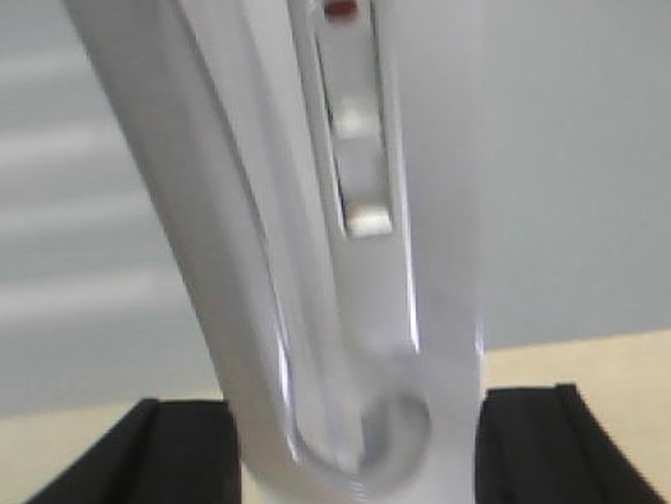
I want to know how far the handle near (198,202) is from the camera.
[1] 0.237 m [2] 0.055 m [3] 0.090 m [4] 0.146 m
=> 4
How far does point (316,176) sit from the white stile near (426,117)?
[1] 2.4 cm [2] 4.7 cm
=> 1
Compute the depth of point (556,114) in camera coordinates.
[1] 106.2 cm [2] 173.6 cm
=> 2
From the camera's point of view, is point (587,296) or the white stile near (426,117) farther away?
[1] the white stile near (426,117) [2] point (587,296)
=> 2
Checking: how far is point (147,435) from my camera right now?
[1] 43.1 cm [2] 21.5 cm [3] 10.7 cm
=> 3
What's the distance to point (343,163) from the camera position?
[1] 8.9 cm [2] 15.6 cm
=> 2
